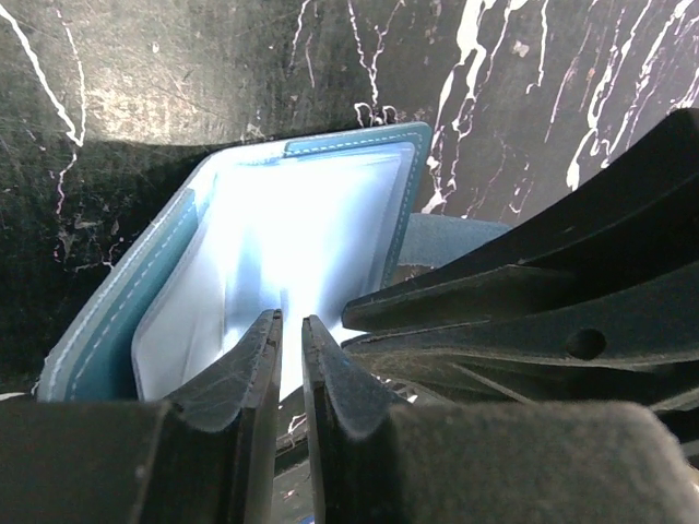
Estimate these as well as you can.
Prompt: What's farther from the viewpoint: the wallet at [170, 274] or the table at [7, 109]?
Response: the wallet

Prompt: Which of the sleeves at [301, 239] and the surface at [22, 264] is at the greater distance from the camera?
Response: the sleeves at [301, 239]

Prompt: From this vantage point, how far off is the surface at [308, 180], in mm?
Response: 144 millimeters

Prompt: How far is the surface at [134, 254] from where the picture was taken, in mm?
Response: 105 millimeters

